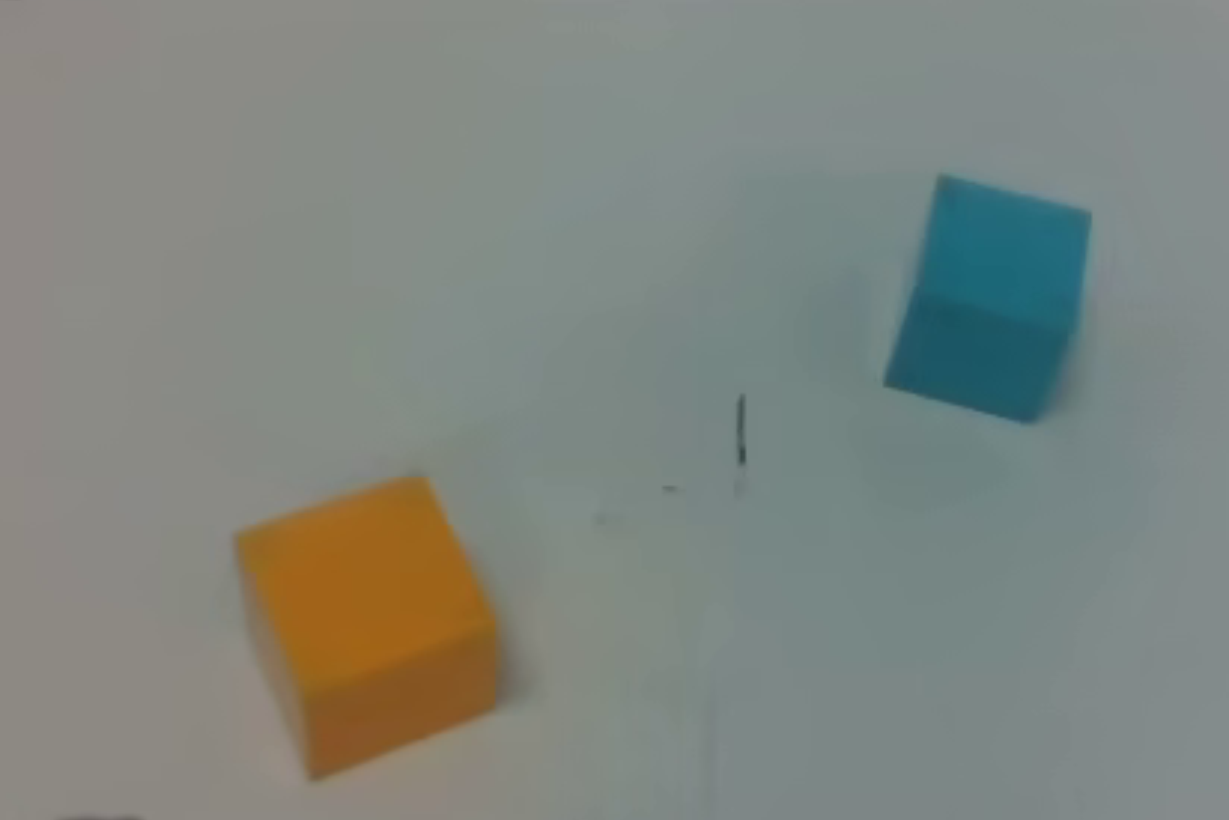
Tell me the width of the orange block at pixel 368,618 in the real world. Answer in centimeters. 4.3 centimetres
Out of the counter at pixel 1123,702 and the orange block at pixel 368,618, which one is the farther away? The counter
